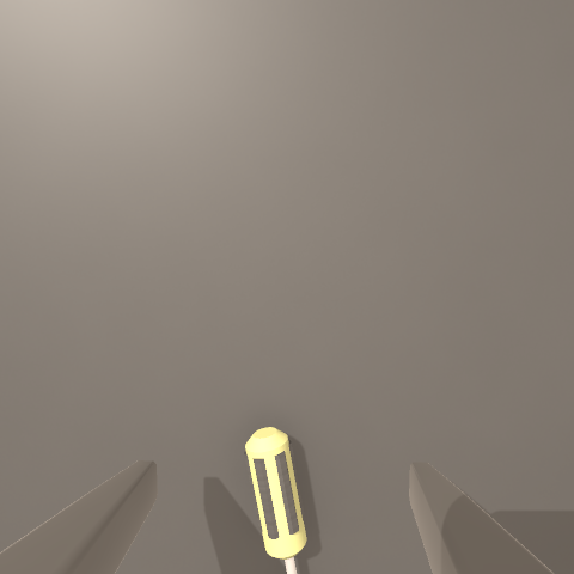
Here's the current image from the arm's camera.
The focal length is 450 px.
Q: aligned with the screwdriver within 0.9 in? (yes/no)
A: yes
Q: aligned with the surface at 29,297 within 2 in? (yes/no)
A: no
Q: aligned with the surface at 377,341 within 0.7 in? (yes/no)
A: no
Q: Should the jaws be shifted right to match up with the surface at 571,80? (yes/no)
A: yes
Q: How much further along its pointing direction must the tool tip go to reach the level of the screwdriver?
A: 0.4 in
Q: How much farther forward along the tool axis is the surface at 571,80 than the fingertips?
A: 1.2 in
